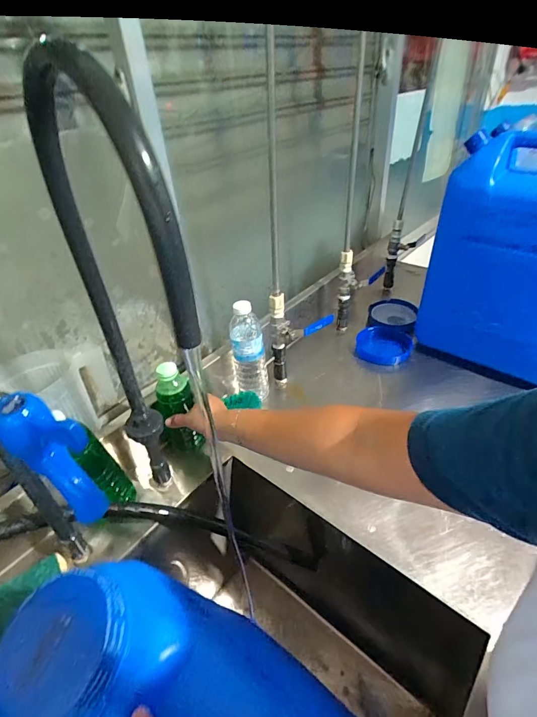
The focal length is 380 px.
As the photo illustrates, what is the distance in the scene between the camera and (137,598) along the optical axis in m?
0.380

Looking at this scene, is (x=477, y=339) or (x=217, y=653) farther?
(x=477, y=339)

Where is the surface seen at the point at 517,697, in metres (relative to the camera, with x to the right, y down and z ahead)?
(0.154, 0.209, 0.238)

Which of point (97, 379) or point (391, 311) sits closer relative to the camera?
point (97, 379)

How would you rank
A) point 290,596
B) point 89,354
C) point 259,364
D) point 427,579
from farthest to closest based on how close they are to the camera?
point 290,596, point 259,364, point 89,354, point 427,579

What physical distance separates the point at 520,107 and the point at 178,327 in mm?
1940

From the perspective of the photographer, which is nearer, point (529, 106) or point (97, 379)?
point (97, 379)

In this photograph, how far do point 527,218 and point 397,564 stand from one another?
1.889 ft

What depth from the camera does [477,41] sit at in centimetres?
113.3

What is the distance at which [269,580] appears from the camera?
2.675 ft

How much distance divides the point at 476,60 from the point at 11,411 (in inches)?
62.15

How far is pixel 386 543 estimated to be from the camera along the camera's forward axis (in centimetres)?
53.8

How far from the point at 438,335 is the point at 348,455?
1.679 ft

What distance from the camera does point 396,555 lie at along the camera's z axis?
524 mm

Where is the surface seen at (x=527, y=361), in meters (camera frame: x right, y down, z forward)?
(0.490, 0.006, 0.727)

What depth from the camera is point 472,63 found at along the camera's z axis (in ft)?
3.849

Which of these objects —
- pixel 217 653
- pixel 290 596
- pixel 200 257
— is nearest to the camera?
pixel 217 653

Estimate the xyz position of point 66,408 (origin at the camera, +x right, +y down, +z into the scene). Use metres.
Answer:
(-0.288, 0.071, 0.546)

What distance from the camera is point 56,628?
13.92 inches

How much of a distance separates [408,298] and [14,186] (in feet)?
3.169

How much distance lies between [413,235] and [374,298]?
0.479 m

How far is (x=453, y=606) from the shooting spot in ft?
1.557

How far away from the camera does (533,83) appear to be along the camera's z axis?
1.529 metres
